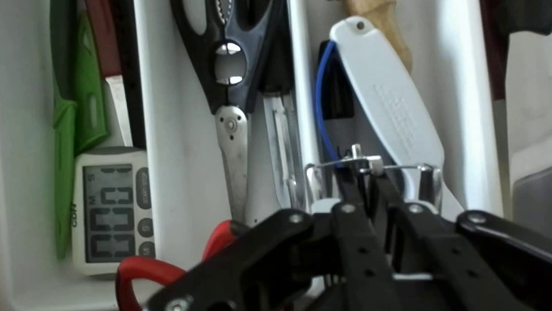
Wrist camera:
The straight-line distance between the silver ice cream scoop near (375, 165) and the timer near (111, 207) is 17.4 cm.
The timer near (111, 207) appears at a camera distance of 24.3 cm.
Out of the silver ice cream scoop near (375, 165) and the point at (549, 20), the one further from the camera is the point at (549, 20).
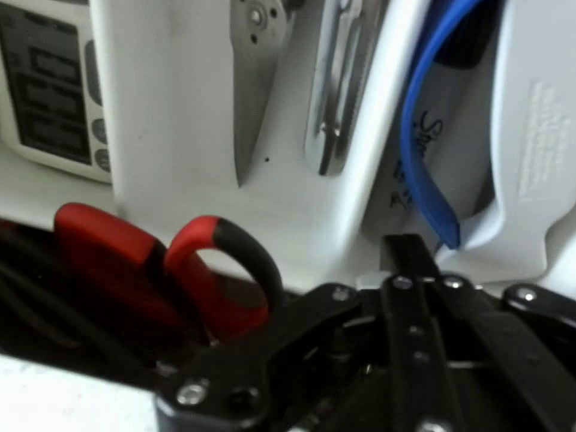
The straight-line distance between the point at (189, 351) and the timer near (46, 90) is 12.4 cm.
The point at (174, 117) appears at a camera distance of 18.6 cm.
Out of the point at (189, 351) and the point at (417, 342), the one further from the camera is the point at (189, 351).
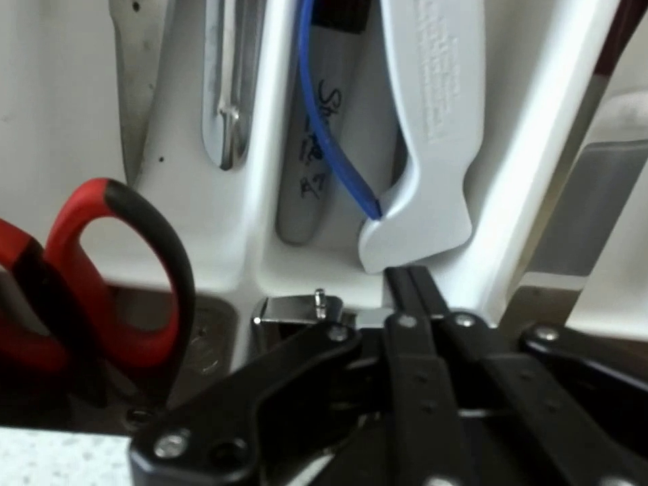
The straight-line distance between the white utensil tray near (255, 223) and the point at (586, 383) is 11.8 cm.
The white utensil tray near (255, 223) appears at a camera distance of 18.5 cm.
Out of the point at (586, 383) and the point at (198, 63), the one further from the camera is the point at (198, 63).
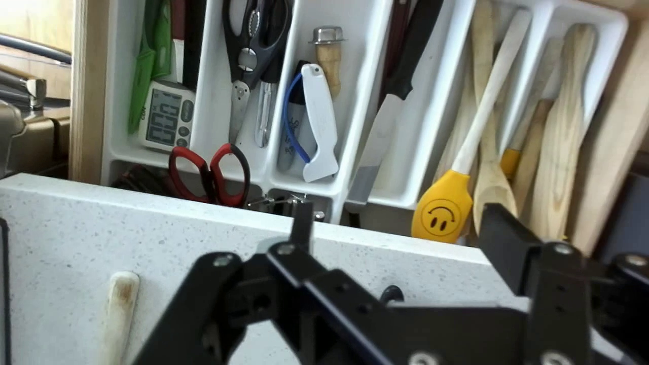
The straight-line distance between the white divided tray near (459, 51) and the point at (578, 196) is 28.0 cm.
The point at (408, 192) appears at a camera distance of 48.8 cm.
